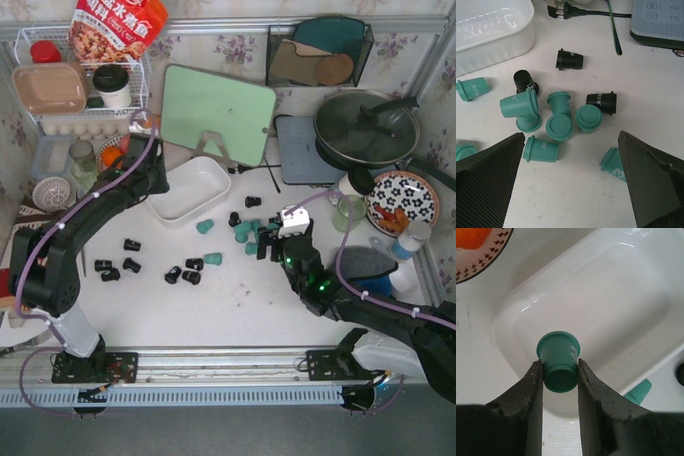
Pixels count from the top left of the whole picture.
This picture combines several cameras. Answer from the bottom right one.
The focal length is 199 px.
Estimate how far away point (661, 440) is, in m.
0.04
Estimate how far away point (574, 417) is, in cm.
21.8
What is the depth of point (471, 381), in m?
0.27
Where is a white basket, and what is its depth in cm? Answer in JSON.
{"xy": [613, 299], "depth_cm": 27.7}
